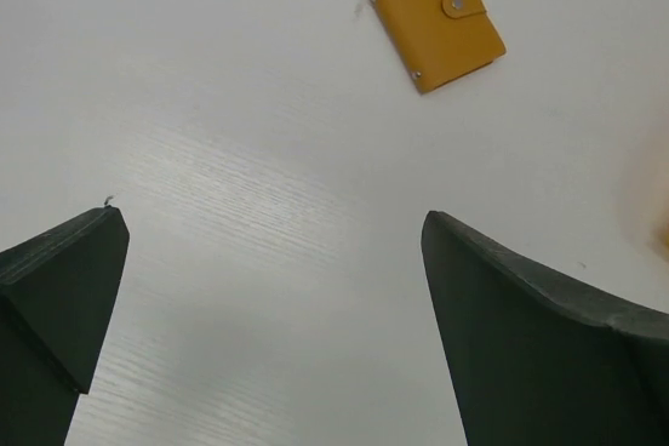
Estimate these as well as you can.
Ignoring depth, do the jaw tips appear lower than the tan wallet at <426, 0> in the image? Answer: yes
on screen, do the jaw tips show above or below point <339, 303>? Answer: above
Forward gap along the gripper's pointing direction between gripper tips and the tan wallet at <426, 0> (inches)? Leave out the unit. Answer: 11.2
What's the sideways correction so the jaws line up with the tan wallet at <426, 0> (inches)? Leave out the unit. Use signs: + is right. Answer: 4.4
